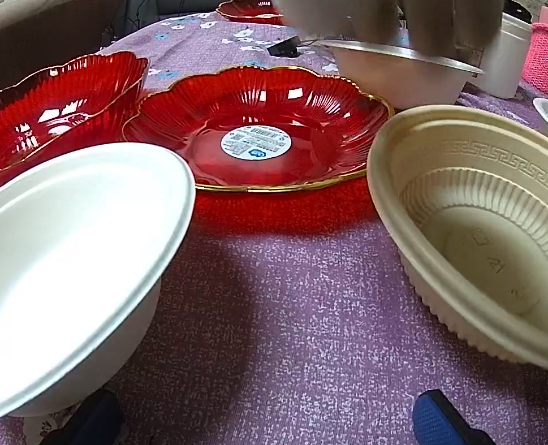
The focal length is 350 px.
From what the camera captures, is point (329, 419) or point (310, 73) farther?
point (310, 73)

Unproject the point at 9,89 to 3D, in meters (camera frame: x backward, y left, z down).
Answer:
(-0.240, 0.242, -0.141)

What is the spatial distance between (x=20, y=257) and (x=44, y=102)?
20.7cm

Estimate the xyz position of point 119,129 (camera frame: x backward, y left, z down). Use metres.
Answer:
(-0.182, 0.088, -0.057)

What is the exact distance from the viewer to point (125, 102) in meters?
0.181

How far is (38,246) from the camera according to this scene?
0.424ft

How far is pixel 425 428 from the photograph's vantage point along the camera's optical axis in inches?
3.46

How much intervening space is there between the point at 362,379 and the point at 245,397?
4.2 cm

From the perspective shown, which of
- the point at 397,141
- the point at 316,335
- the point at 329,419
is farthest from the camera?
the point at 397,141

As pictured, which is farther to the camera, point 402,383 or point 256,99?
point 256,99

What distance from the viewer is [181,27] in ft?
1.627

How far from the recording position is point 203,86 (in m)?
0.241

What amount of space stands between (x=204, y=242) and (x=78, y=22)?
1.603 metres

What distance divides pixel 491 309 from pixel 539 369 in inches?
2.89

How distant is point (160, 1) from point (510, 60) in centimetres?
144.2

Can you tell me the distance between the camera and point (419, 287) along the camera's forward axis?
10.6cm

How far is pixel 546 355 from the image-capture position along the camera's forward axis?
69 millimetres

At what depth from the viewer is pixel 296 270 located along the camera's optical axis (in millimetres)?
144

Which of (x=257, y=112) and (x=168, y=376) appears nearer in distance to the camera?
(x=168, y=376)

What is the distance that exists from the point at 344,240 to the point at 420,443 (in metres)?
0.094

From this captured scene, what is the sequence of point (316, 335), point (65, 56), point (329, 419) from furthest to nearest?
point (65, 56) → point (316, 335) → point (329, 419)

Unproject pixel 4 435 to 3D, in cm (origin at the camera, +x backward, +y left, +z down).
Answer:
(-8.4, 10.5, 7.5)

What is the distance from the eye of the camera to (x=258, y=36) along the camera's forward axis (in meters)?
0.424
